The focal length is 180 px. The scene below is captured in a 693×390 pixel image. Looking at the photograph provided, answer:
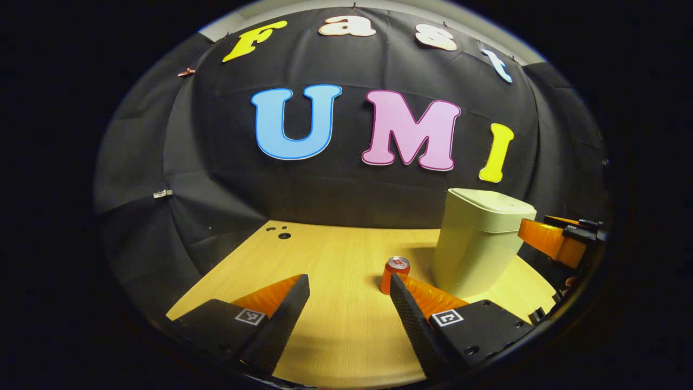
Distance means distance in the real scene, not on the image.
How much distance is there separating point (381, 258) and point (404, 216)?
0.23 metres

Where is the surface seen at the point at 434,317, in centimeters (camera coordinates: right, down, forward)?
(4.8, 7.3, 6.5)

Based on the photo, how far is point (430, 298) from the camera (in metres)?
0.10

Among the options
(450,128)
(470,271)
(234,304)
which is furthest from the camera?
(450,128)

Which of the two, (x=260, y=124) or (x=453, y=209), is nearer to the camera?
(x=453, y=209)

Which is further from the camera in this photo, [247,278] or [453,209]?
[247,278]

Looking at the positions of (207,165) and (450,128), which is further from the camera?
(207,165)

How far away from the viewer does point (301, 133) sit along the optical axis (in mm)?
555

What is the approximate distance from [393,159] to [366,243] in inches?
14.45

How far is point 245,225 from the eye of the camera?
73.2 cm

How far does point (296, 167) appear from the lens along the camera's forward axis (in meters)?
0.62

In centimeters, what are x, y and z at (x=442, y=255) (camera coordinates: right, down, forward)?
(25.3, 16.7, 39.5)

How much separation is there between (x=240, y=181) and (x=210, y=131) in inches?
12.26

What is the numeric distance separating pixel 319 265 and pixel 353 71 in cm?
75.4

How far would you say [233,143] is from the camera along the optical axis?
0.57m

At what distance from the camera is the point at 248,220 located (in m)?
0.73

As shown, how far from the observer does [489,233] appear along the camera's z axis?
0.772 ft

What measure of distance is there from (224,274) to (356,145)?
65.0 cm

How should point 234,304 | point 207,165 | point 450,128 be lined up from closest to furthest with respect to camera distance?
point 234,304 < point 450,128 < point 207,165

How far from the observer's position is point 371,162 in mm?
594

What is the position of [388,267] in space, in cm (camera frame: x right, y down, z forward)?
(9.2, 17.2, 36.0)

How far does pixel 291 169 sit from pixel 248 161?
191 millimetres

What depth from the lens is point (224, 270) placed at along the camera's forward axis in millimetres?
401
